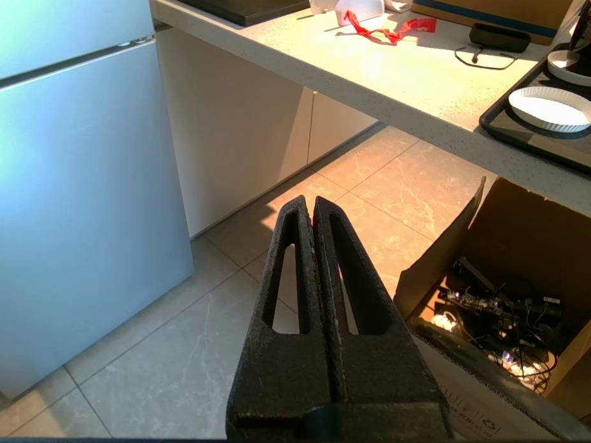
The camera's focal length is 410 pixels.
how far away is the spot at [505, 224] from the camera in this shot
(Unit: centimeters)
123.5 cm
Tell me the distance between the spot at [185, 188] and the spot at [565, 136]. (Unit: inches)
38.6 in
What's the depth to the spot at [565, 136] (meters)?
0.536 m
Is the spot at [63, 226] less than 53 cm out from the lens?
no
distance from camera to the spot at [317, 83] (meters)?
0.653 m
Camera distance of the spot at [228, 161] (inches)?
52.1 in
